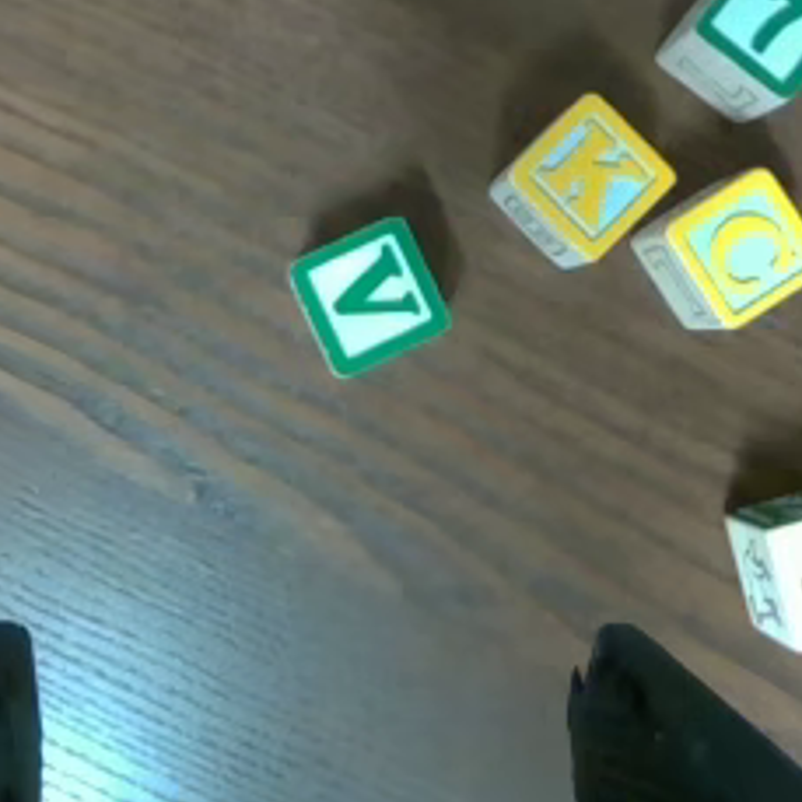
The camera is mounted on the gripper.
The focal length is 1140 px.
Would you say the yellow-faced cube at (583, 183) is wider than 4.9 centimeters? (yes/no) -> no
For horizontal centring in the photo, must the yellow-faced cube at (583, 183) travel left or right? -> left
